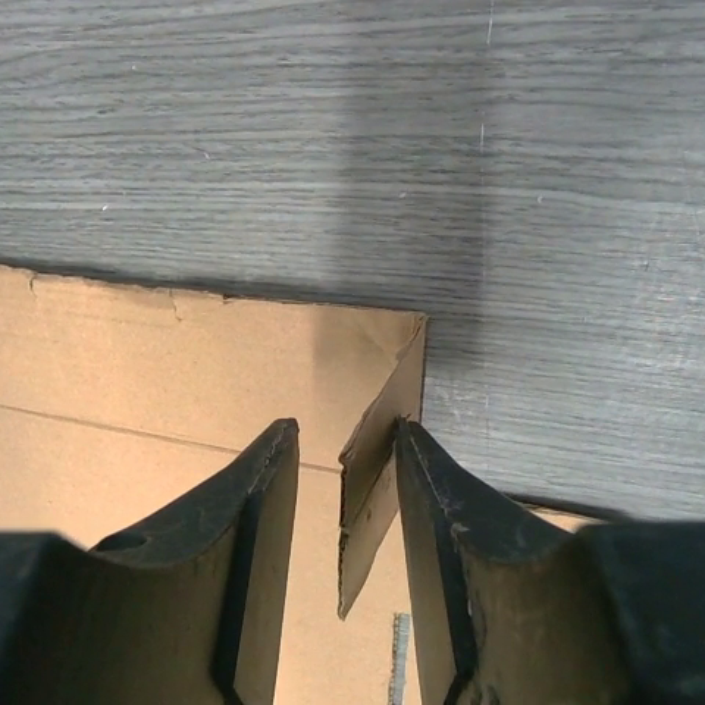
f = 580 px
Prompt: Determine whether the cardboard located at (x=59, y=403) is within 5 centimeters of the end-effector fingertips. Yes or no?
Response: no

